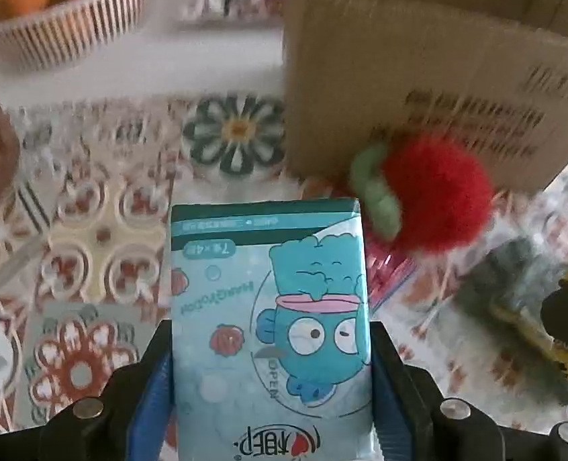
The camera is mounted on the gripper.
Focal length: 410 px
- Does the teal cartoon-printed tissue pack at pixel <268, 341> appear closer to the camera than the surface at <420, 343> in this picture? Yes or no?
- Yes
- From where this photo was taken, how far away is the surface at <231, 326>? Roughly is fine. Spell it out.
- Ninety-nine millimetres
- Give the depth of the surface at <558, 7> relative to the camera. Roughly is fine. Spell it out.
- Two hundred fifty-six millimetres
- Can you tell how far the surface at <511, 273> is from the camera? Roughly is fine. Spell it out.
- Two hundred sixty-two millimetres
- How far from the camera would you say the surface at <118, 261> is? Roughly is fine. Spell it out.
- Two hundred sixty-six millimetres
- Tell me the distance from the viewpoint to the surface at <113, 48>. Roughly is fine. Spell it out.
- Three hundred eighty-six millimetres
- distance camera the surface at <237, 52>
Roughly is fine. Spell it out.
- Three hundred eighty-six millimetres
- Length of the straight line joining the surface at <237, 52> and the teal cartoon-printed tissue pack at pixel <268, 341>? Roughly is fine. Spell it out.
- Three hundred fifty-six millimetres
